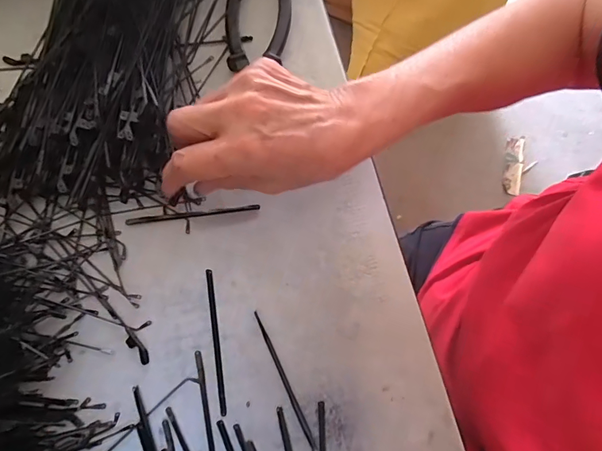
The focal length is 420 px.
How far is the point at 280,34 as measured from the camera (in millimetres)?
356

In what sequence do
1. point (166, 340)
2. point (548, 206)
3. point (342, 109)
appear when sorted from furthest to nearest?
1. point (548, 206)
2. point (166, 340)
3. point (342, 109)

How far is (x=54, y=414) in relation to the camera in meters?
0.276

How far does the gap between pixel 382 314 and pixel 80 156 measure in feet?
0.808

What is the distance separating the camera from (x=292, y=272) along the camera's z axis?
309 mm

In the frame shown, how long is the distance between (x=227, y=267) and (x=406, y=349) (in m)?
0.141

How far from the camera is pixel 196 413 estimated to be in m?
0.280

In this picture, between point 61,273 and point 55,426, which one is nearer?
point 55,426

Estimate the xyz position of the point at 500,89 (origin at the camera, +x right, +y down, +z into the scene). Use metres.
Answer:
(0.147, -0.100, 0.308)

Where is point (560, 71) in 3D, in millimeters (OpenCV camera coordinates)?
(192, -114, 308)

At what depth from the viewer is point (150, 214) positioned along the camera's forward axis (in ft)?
1.030

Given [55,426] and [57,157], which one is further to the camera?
[57,157]

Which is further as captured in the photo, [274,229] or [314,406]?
[274,229]

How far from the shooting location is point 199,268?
12.06 inches

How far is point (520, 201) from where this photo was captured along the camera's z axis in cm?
41.1

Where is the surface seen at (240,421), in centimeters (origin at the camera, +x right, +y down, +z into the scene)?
(-4.0, 13.1, 27.9)

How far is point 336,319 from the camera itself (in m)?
0.299

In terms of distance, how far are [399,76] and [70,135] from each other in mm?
240

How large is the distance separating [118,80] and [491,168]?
113.9cm

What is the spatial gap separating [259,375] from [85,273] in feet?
0.480

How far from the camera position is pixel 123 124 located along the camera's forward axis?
0.298 meters

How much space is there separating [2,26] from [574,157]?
1297mm

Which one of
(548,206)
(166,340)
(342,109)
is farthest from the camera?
(548,206)
